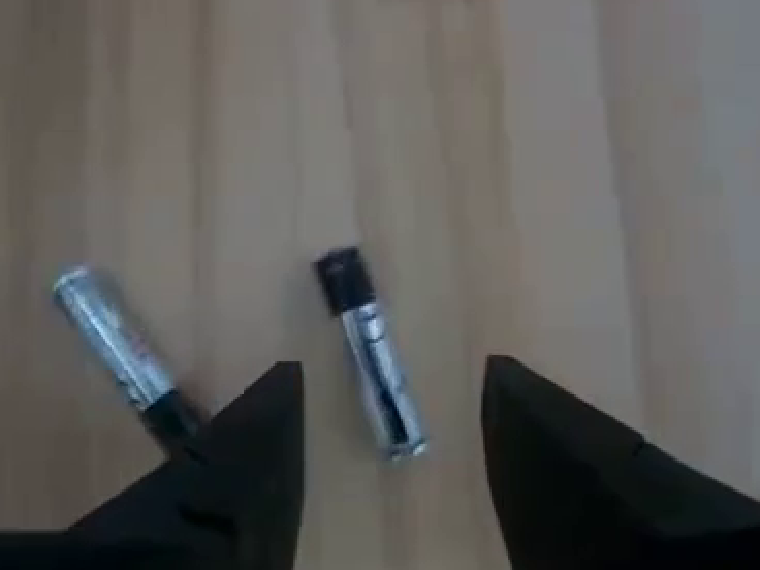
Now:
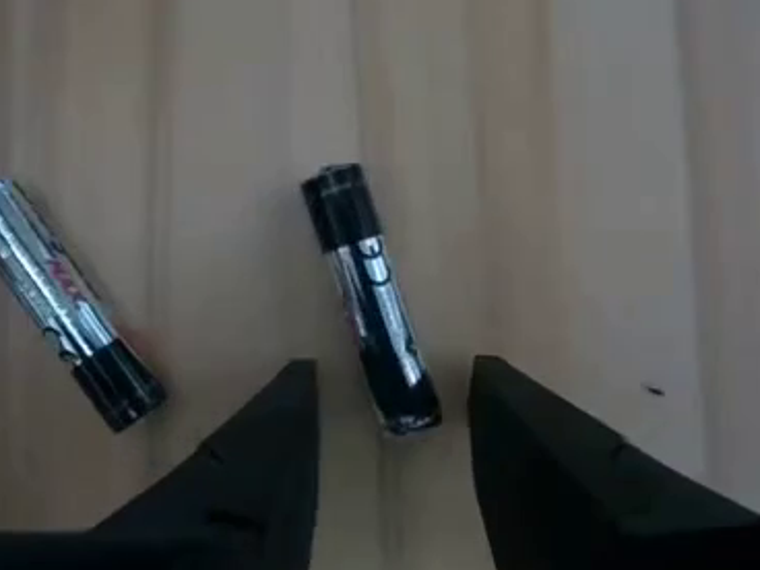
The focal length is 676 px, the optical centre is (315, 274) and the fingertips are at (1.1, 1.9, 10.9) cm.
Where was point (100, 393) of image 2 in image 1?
[160, 433]
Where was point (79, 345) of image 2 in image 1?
[144, 394]
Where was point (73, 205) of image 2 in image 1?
[138, 287]
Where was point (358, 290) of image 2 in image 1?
[359, 346]
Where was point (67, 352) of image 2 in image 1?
[135, 400]
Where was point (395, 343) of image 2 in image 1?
[389, 386]
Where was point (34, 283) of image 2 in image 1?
[108, 347]
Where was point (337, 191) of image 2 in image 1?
[342, 268]
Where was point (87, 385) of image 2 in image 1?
[150, 426]
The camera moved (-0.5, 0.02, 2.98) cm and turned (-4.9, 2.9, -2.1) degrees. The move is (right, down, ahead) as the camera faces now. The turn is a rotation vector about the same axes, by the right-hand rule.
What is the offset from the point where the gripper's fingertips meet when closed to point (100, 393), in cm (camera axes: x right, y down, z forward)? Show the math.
Same point in image 1: (160, 433)
Lens distortion: small
Corrected for the turn = (160, 433) rotated by (4.9, -2.9, 2.1) degrees = (122, 368)
Parallax in y = 368 − 393 = -25 px
Pixels from centre = 368 − 274 = 94 px
Depth = (focal length × move down − pixels from centre × move ahead) / parallax = (676 × 0.02 − 94 × 2.98) / (-25) = (13.52 − 280.12) / (-25) = -266.6 / (-25) = 10.7 cm
Right of the camera = (x − centre x) × depth / focal length = (100 − 315) × 10.7 / 676 = -3.4 cm
Down from the camera = (y − centre y) × depth / focal length = (393 − 274) × 10.7 / 676 = 1.9 cm
From the fingertips = (right, down, depth) − fingertips = (-3.4, 1.9, 10.7) − (1.1, 1.9, 10.9) = (-4.5, 0.0, -0.2) cm
Between the fingers? maybe
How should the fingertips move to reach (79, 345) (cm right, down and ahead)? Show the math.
Same point in image 1: (144, 394)
Lens distortion: small
Corrected for the turn = (144, 394) rotated by (4.9, -2.9, 2.1) degrees = (106, 329)
Parallax in x = 106 − 79 = 27 px
Pixels from centre = 106 − 315 = -209 px
Depth = (focal length × move right − pixels from centre × move ahead) / parallax = (676 × (-0.5) − (-209) × 2.98) / 27 = (-338 − (-622.82)) / 27 = 284.82 / 27 = 10.5 cm
Right of the camera = (x − centre x) × depth / focal length = (79 − 315) × 10.5 / 676 = -3.7 cm
Down from the camera = (y − centre y) × depth / focal length = (345 − 274) × 10.5 / 676 = 1.1 cm
From the fingertips = (right, down, depth) − fingertips = (-3.7, 1.1, 10.5) − (1.1, 1.9, 10.9) = (-4.8, -0.8, -0.4) cm
Between the fingers? maybe
